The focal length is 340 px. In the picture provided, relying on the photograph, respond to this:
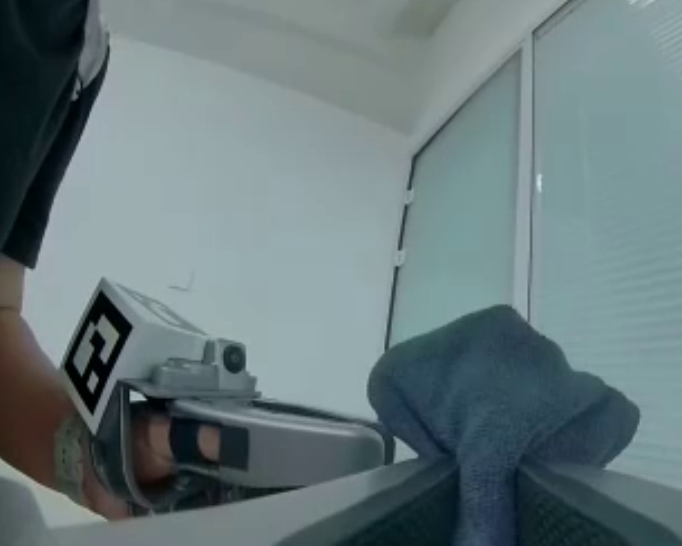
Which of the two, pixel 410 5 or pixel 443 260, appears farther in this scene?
pixel 410 5

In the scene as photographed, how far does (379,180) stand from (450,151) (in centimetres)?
46.8

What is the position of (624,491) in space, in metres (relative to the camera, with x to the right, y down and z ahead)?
(0.061, 0.054, 0.051)

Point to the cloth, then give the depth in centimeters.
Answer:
(495, 383), 9.7 centimeters

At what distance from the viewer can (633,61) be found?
0.477 meters

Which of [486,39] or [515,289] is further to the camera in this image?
[486,39]

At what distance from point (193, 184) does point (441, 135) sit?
1.114m

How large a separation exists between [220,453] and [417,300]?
3.920 ft

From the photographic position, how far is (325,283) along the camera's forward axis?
1551mm

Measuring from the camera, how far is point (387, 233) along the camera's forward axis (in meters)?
1.650

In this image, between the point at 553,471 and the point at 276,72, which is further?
the point at 276,72

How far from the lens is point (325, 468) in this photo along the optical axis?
145mm

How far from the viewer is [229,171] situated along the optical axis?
158.3cm

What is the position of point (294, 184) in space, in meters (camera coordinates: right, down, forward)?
(-0.225, -0.401, 1.624)

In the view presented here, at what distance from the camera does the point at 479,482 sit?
8.6cm

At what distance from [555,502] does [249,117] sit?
1855mm

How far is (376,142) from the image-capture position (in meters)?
1.761

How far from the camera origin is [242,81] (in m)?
1.696
